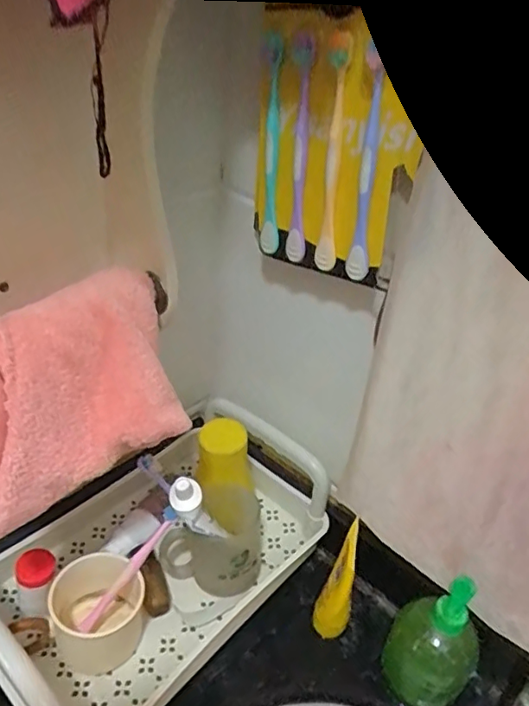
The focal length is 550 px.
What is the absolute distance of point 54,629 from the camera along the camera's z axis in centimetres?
50.8

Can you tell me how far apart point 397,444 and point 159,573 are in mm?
302

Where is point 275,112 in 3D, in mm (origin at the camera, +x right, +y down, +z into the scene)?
(10, -213, 485)

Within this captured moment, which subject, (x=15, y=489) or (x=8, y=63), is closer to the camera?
(x=8, y=63)

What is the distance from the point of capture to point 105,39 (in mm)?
299

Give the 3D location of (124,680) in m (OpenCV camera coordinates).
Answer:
(-0.136, 0.316, 0.531)

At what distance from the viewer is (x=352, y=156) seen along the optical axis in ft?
1.48

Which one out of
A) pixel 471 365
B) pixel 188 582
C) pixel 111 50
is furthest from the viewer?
pixel 188 582

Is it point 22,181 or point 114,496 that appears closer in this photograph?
point 22,181

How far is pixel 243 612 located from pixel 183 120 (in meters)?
0.49

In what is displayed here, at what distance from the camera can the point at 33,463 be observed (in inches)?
15.54

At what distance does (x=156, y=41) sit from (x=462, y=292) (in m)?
0.28

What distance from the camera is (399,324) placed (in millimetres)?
446

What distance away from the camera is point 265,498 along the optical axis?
2.333ft

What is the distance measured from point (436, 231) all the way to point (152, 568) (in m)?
0.45

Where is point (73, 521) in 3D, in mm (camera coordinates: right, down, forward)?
(-220, 193, 631)

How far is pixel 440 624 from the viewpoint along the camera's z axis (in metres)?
0.51

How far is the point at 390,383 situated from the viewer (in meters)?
0.48

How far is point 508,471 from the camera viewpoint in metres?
0.45

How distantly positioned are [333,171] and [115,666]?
511 mm

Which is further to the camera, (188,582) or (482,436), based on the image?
(188,582)

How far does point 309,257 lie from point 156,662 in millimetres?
427

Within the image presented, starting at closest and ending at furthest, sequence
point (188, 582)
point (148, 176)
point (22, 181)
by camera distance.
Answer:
point (22, 181), point (148, 176), point (188, 582)
